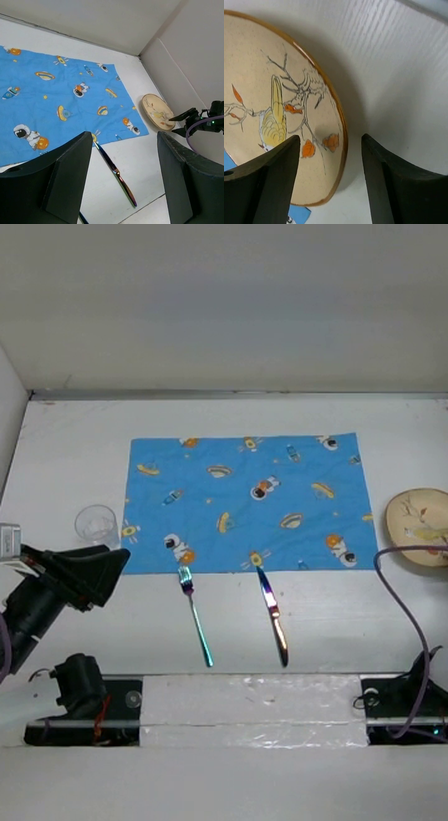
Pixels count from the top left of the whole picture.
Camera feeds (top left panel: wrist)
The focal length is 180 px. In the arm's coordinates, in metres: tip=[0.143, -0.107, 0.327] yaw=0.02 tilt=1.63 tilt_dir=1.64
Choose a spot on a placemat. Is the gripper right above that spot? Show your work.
Placemat: pixel (50, 102)
Where the gripper would land: (26, 219)
Offset right in the image: about -0.045 m (as if seen from straight overhead; perspective puts the point's pixel right of the landing spot)
Offset up in the image: about 0.293 m
Image right, in the arm's axes = (cos(yaw), sin(yaw)) = (cos(0.02), sin(0.02)) = (1.000, 0.020)
Image up, in the arm's axes = (-sin(yaw), cos(yaw)) = (-0.020, 1.000)
Move = offset right * image right + offset up * image up = -0.045 * (1.000, 0.020) + 0.293 * (-0.020, 1.000) = (-0.051, 0.292) m
Goal = tip + move = (0.143, -0.107) + (-0.051, 0.292) = (0.092, 0.185) m
Length of the move = sqrt((-0.051)^2 + 0.292^2) = 0.296 m
Lined up (within 0.02 m)? 0.296 >= 0.02, so no
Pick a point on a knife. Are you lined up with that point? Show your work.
Knife: pixel (115, 174)
Where the gripper would land: (26, 219)
Offset right in the image: about 0.192 m
Offset up in the image: about 0.143 m
Image right, in the arm's axes = (cos(yaw), sin(yaw)) = (cos(0.02), sin(0.02)) = (1.000, 0.020)
Image up, in the arm's axes = (-sin(yaw), cos(yaw)) = (-0.020, 1.000)
Move = offset right * image right + offset up * image up = 0.192 * (1.000, 0.020) + 0.143 * (-0.020, 1.000) = (0.189, 0.147) m
Goal = tip + move = (0.143, -0.107) + (0.189, 0.147) = (0.332, 0.040) m
Length of the move = sqrt(0.189^2 + 0.147^2) = 0.239 m
Lined up (within 0.02 m)? 0.239 >= 0.02, so no
